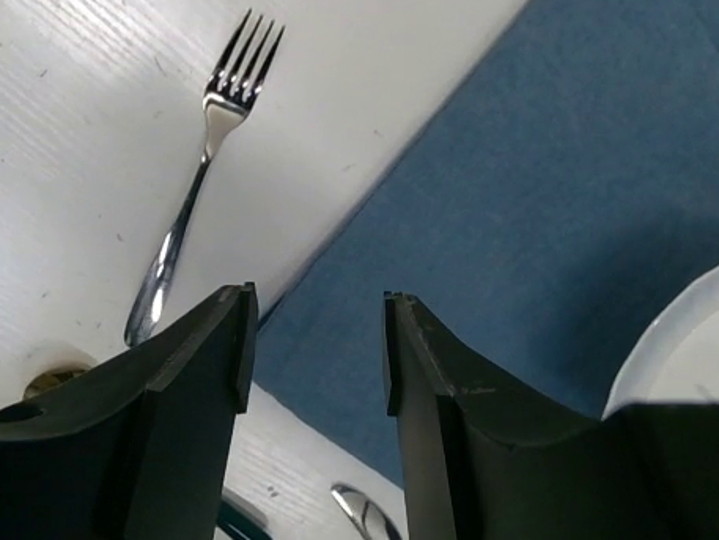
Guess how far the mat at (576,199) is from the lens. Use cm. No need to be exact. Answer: Approximately 40 centimeters
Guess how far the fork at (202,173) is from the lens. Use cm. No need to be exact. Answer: Approximately 33 centimeters
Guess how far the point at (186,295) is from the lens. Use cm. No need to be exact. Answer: Approximately 35 centimeters
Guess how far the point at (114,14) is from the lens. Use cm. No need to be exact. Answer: Approximately 29 centimeters
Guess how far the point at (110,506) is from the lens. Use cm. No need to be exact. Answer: Approximately 7 centimeters
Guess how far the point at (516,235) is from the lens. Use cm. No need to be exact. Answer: Approximately 40 centimeters
